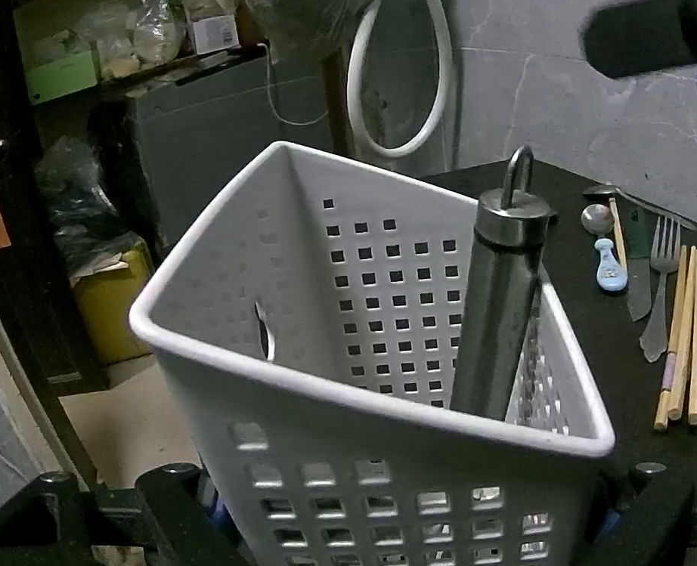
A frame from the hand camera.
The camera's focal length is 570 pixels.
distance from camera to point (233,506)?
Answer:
107 millimetres
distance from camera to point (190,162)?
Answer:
1222 millimetres
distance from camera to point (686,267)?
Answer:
413 millimetres
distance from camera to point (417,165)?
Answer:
984 millimetres
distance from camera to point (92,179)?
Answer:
1727 millimetres
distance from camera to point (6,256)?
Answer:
1512 millimetres
